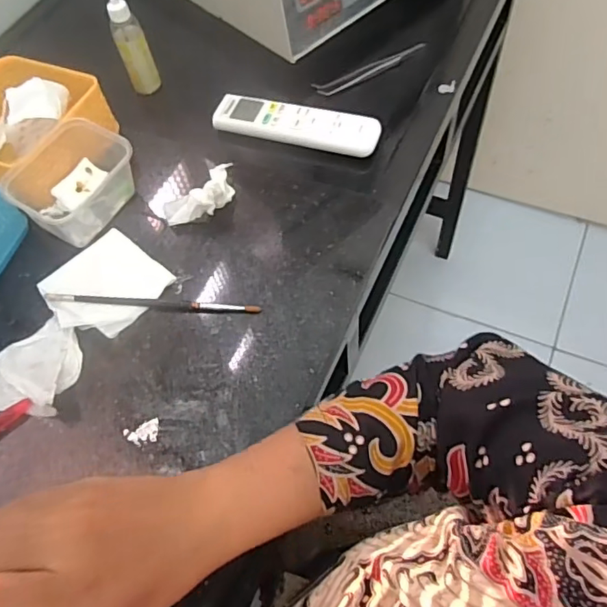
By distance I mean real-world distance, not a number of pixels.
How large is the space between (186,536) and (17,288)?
0.320 meters

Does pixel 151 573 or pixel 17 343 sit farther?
pixel 17 343

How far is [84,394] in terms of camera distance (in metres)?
0.430

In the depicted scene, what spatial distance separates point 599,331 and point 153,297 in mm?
1165

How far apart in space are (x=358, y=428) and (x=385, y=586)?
0.093 meters

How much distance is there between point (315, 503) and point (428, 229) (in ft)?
3.657

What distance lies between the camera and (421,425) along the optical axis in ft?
1.105

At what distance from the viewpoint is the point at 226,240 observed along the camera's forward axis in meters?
0.494

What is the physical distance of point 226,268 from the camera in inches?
18.72

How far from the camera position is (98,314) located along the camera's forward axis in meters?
0.458

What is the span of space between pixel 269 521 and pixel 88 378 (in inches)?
8.59

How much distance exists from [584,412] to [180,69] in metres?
0.618

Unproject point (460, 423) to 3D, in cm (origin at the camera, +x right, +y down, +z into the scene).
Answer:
(9.1, 7.0, 30.9)

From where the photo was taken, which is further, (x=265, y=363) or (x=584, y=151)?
(x=584, y=151)

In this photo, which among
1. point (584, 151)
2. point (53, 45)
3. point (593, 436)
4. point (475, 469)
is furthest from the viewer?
point (584, 151)

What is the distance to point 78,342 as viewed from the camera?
1.482 feet

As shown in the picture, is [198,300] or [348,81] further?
[348,81]

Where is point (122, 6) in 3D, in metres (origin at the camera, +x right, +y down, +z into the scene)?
(-0.191, -0.313, 0.561)

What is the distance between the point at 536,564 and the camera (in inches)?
7.86

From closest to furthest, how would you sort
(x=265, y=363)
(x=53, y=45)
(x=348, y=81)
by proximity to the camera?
1. (x=265, y=363)
2. (x=348, y=81)
3. (x=53, y=45)

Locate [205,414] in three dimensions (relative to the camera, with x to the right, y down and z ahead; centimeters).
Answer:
(-7.5, 8.5, 40.9)

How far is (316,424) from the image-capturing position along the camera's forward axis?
0.333m

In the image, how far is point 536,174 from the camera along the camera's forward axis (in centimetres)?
136.3
